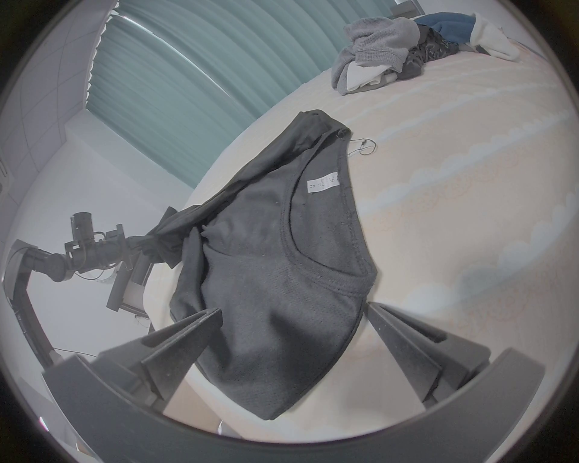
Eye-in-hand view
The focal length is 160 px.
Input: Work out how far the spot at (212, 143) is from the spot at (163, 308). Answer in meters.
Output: ~1.91 meters.
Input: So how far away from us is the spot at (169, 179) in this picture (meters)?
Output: ~2.02 meters.
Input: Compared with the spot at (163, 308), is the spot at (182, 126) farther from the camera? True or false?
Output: True.
